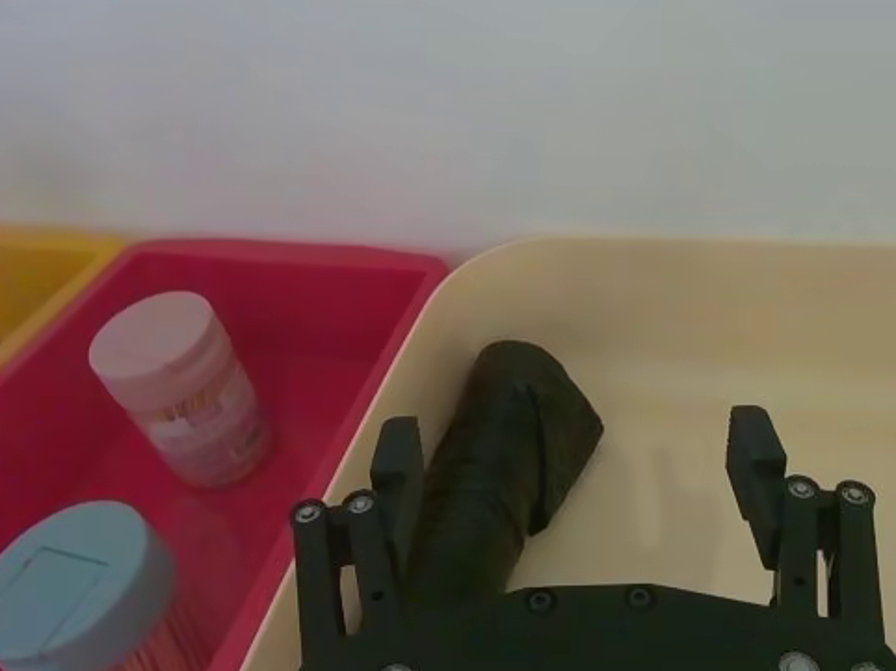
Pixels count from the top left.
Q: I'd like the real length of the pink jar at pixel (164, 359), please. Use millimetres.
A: Approximately 88mm.
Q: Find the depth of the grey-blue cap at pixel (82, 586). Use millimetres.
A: It's about 209mm away.
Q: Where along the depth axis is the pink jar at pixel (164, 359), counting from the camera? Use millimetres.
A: Roughly 284mm.
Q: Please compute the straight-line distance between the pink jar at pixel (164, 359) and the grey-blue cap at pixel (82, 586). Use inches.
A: It comes to 3.8in.
